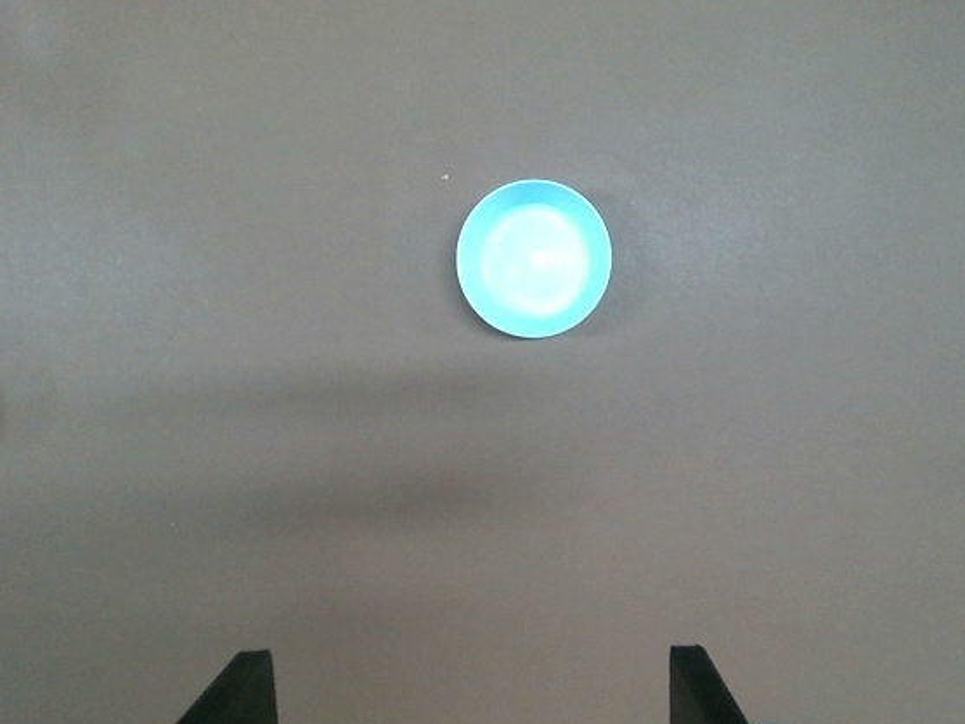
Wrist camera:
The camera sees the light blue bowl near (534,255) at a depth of 551 mm.
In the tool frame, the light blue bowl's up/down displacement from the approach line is 145 mm up.
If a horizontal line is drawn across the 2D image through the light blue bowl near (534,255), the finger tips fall below it.
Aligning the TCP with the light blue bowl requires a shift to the right.
